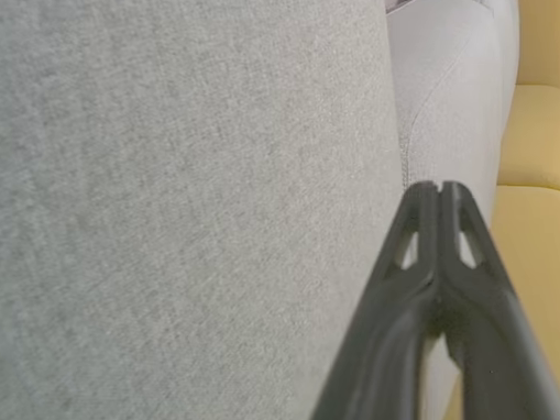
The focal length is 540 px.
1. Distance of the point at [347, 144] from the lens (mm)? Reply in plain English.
Depth: 289 millimeters.
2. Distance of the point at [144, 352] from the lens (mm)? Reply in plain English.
Depth: 168 millimeters.
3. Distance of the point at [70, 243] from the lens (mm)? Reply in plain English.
Depth: 145 millimeters.
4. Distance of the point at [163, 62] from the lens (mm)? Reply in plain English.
Depth: 164 millimeters.
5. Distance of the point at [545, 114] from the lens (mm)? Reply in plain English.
Depth: 2121 millimeters.
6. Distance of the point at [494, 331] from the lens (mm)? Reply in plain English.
Depth: 67 millimeters.
